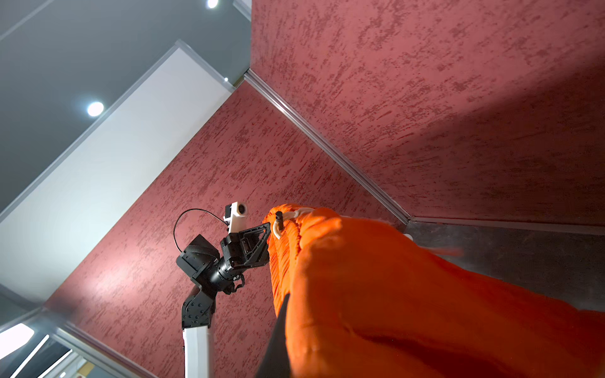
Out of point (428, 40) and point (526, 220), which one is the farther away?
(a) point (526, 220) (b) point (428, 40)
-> a
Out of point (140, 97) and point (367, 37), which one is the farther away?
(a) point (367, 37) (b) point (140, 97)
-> b
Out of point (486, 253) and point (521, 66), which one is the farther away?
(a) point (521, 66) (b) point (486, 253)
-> b
